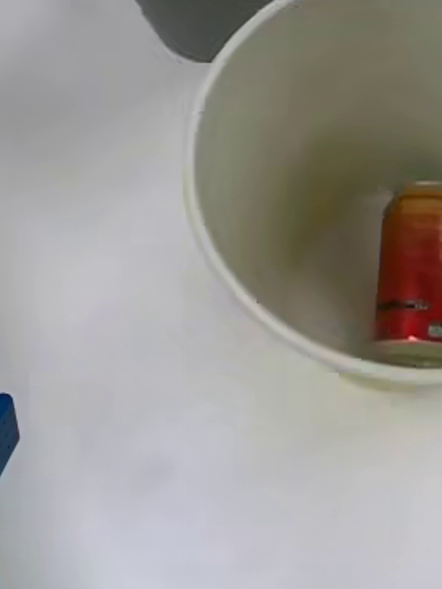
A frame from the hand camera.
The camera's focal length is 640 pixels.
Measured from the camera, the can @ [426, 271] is 404 millimeters away.
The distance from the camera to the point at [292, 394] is 485 millimeters.
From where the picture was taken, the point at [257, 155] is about 363 millimeters away.
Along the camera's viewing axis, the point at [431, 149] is 424 millimeters out.
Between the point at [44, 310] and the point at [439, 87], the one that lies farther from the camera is the point at [44, 310].
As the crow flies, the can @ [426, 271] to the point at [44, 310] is 313 millimeters.
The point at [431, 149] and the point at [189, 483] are 296 millimeters apart.
